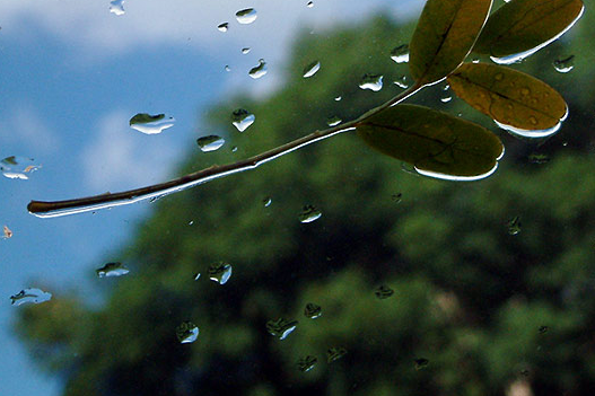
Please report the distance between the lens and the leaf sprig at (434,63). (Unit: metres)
Around 0.096 metres
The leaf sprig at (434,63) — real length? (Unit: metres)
Around 0.079 metres
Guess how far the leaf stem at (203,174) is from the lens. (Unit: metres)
Around 0.089 metres
